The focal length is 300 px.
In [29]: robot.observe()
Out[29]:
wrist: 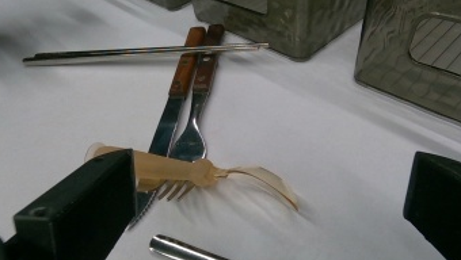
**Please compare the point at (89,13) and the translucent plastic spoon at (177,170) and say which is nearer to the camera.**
The translucent plastic spoon at (177,170), it seems.

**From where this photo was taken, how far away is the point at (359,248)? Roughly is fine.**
I'd estimate 136mm.

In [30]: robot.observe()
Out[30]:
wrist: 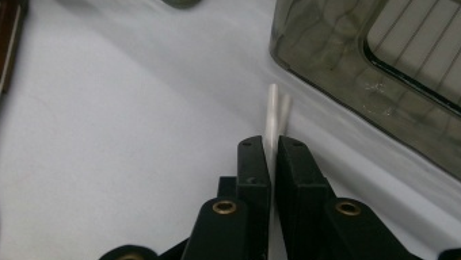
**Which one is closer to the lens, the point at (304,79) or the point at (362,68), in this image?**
the point at (362,68)

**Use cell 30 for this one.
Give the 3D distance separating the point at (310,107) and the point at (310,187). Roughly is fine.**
Just about 59mm.

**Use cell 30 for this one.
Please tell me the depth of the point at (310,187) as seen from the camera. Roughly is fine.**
Maybe 69mm.

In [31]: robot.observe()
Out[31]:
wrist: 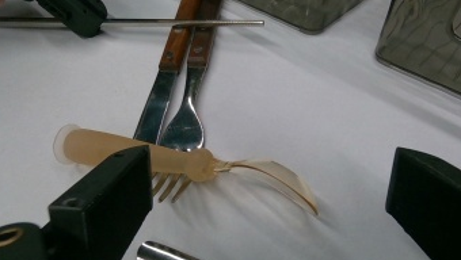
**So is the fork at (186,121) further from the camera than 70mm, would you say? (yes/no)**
yes

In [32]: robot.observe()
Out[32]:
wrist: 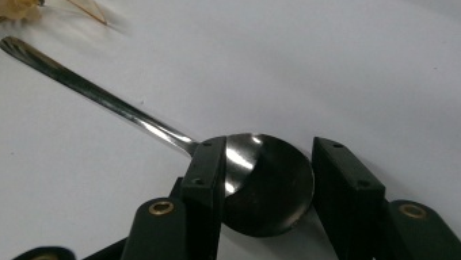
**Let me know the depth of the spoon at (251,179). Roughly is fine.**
It's roughly 91mm from the lens.

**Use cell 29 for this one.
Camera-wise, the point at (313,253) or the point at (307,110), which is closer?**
Going with the point at (313,253).

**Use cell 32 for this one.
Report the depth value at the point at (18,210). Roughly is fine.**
Estimated at 127mm.

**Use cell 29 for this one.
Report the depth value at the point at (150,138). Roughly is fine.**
Depth: 207mm.

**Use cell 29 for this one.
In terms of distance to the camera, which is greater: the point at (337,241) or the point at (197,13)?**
It would be the point at (197,13).

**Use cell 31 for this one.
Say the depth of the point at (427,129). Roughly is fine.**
152mm, roughly.

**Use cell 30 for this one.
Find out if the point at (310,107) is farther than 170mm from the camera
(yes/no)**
no

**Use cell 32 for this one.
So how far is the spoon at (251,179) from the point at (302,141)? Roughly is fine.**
About 35mm, straight-line.

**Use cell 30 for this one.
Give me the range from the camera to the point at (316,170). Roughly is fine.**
About 76mm from the camera.

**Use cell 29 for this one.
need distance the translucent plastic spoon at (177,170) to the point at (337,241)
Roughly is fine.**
Around 90mm, point to point.

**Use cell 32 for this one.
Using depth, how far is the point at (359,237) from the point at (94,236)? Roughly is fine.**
It comes to 98mm.

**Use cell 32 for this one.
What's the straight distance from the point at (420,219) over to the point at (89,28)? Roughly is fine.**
About 172mm, straight-line.

